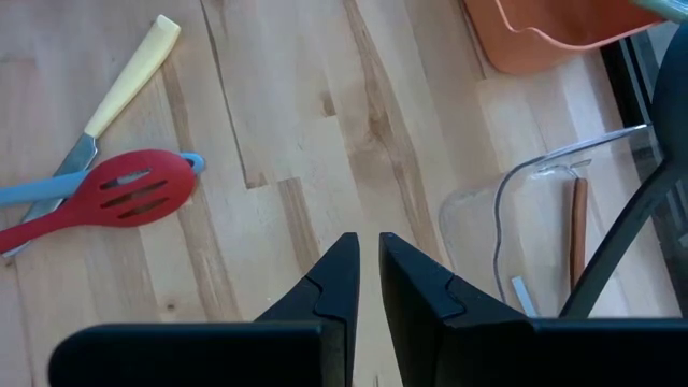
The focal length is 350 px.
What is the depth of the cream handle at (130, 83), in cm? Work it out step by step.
Actual size ≈ 10.8 cm
Opposite edges: (95, 137), (172, 21)
Size in the image = √((172 − 95)² + (137 − 21)²) = 139 px
Depth = focal length × actual size ÷ size in the image = 350 × 10.8 ÷ 139 = 27.2 cm
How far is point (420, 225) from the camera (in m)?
0.302
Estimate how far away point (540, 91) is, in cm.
32.9
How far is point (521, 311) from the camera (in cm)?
30.6
